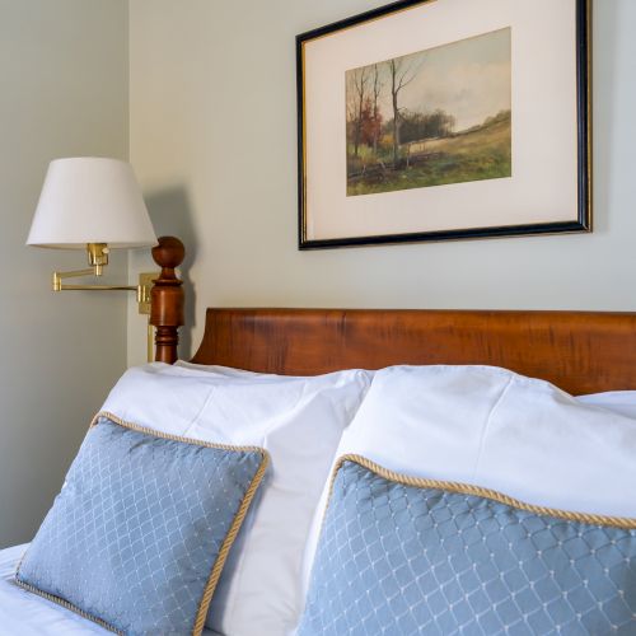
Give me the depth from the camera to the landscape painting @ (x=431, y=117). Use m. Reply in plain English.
Somewhere near 2.19 meters.
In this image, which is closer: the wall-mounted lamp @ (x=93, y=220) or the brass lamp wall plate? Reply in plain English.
The wall-mounted lamp is the nearer one.
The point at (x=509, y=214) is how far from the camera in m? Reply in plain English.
Its depth is about 2.09 meters.
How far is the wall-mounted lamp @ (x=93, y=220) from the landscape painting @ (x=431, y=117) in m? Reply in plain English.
It comes to 0.83 meters.
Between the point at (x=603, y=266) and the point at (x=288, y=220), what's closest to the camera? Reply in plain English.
Should be the point at (x=603, y=266).
